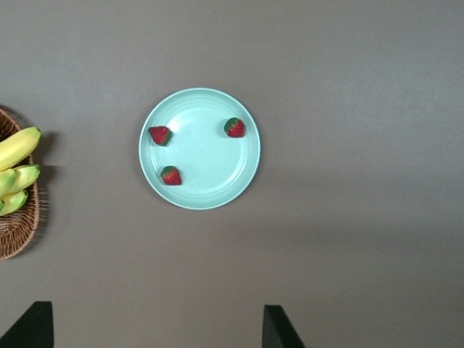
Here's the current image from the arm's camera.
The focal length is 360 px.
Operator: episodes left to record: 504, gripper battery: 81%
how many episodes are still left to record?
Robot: 504 episodes
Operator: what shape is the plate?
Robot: round, a circle
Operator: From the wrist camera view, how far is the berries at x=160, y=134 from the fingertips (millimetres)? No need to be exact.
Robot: 443 mm.
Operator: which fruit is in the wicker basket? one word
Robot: bananas
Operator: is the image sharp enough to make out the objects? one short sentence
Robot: Yes, the objects are clear enough to make out, though the image is a little soft.
